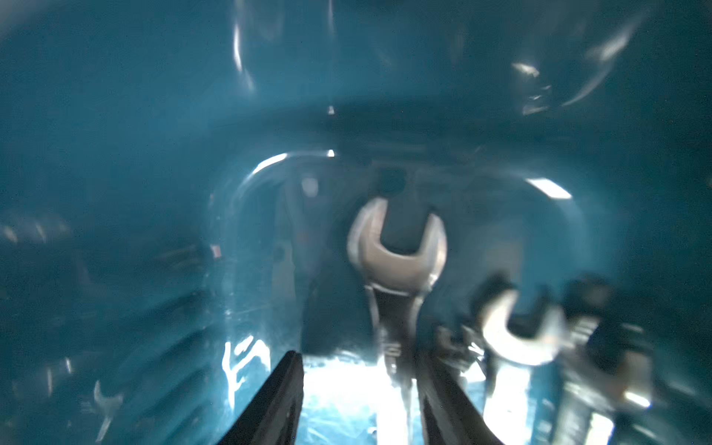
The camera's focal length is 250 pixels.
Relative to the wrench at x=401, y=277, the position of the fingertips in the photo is lower.
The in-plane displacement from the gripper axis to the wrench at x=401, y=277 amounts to 0.6 in to the right and 1.2 in up.
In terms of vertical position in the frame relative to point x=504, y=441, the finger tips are further up.
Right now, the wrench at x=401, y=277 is 1.4 in from the gripper tips.
